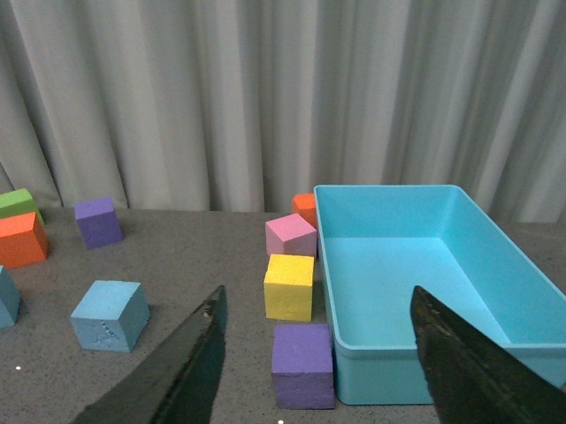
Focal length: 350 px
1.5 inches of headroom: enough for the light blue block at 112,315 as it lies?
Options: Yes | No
No
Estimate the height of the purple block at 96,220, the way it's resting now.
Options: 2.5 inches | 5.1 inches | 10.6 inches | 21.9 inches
2.5 inches
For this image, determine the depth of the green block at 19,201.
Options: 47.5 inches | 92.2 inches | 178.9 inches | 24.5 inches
24.5 inches
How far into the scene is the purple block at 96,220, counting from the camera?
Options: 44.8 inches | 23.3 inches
23.3 inches
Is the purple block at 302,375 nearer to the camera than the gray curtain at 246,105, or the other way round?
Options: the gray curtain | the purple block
the purple block
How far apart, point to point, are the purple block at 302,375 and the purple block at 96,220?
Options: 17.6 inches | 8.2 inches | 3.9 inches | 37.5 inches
17.6 inches
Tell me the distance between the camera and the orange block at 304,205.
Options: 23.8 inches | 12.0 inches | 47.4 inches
23.8 inches
